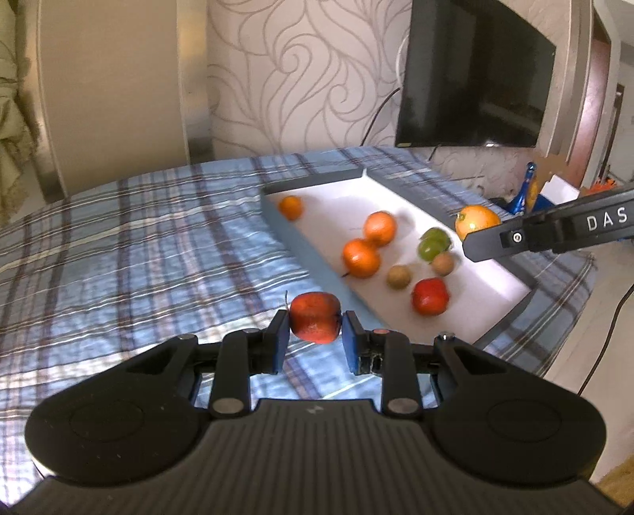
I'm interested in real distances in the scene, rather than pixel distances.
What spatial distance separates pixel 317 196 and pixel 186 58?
0.365 metres

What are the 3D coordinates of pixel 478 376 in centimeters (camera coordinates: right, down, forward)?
(4.5, 3.5, 6.7)

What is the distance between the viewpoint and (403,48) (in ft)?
2.098

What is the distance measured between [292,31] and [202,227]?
484mm

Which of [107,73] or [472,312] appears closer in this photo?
[472,312]

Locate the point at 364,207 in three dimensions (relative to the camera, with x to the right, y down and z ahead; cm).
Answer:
(7.0, -6.0, 41.8)

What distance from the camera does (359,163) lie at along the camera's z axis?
0.561 meters

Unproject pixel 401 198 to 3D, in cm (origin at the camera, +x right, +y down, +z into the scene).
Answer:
(11.9, -7.0, 39.5)

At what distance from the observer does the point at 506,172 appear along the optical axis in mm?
1207

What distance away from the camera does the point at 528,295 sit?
0.729ft

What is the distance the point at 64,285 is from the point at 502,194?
5.468 feet

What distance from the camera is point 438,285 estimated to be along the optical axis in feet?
0.804

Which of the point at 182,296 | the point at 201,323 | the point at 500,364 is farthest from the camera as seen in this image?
the point at 182,296

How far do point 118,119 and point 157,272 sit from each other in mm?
365

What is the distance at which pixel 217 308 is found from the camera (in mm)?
264

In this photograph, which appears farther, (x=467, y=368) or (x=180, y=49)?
(x=180, y=49)

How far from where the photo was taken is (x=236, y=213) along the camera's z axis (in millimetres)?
397

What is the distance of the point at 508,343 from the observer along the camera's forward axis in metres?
0.227

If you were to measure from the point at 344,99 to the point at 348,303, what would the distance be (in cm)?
61.3

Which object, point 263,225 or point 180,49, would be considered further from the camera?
point 180,49

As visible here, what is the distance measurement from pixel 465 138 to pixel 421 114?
0.244 m

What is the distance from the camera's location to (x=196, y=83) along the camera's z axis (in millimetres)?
461

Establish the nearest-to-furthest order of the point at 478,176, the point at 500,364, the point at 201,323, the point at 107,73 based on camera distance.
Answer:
the point at 500,364 → the point at 201,323 → the point at 107,73 → the point at 478,176
